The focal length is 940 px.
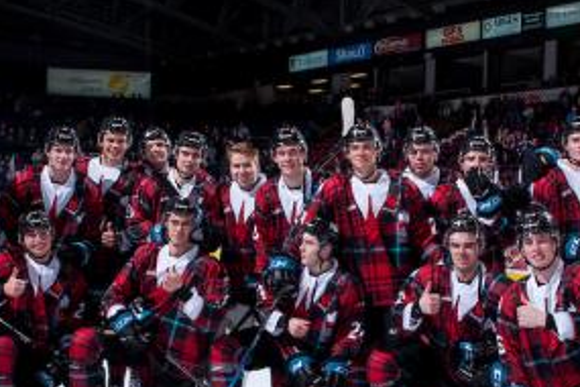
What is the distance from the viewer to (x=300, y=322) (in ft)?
13.6

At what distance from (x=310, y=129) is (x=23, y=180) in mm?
21262

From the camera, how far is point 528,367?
11.4ft

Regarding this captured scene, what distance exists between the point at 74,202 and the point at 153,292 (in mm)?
874

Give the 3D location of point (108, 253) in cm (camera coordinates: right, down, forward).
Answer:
(-96, 32, 497)

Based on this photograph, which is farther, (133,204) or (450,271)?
(133,204)

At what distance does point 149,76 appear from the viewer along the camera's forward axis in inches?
1269

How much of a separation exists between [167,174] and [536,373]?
2636 millimetres

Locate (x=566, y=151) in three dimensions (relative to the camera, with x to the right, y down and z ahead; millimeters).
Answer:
(1358, -204, 4596)

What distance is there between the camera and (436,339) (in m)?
4.13

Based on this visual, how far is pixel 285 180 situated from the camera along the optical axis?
4802mm

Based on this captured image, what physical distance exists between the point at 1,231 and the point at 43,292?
27.9 inches

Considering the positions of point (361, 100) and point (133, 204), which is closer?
point (133, 204)

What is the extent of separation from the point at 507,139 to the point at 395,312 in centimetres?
1596

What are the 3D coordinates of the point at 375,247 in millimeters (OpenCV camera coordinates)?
(413, 261, 4514)

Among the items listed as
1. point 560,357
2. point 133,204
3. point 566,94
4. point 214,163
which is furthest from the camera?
point 214,163

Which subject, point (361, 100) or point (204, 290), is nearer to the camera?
point (204, 290)

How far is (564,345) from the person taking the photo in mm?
3429

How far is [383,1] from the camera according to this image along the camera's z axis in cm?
2652

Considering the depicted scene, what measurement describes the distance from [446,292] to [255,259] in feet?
3.85

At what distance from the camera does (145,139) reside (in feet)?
18.0

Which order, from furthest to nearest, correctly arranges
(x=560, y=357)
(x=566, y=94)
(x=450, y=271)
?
(x=566, y=94) > (x=450, y=271) > (x=560, y=357)

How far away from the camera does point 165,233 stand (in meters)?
4.47
